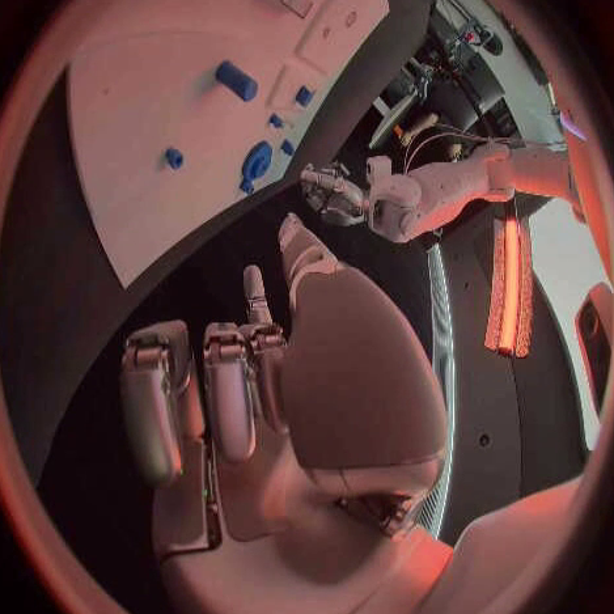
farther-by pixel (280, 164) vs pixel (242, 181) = 7.6 centimetres
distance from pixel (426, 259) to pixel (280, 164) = 264.2 centimetres
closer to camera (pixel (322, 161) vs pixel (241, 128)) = pixel (241, 128)
